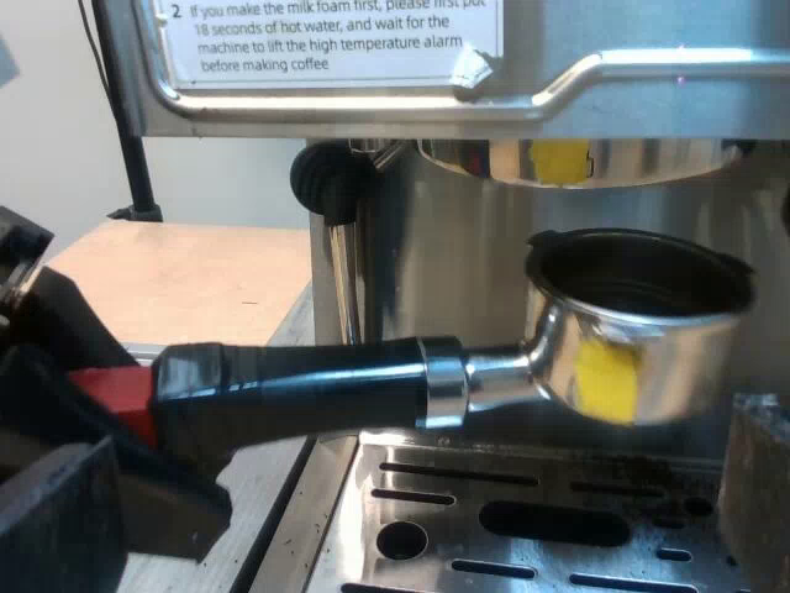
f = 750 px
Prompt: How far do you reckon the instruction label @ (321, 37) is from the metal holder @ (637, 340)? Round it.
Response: approximately 4 inches

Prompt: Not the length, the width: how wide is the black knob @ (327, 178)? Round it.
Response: approximately 1 inch

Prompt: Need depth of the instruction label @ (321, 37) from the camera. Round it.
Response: approximately 6 inches

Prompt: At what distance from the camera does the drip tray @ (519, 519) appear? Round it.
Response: approximately 12 inches

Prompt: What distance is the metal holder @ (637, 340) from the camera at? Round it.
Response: approximately 7 inches

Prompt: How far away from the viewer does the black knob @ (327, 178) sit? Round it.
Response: approximately 11 inches

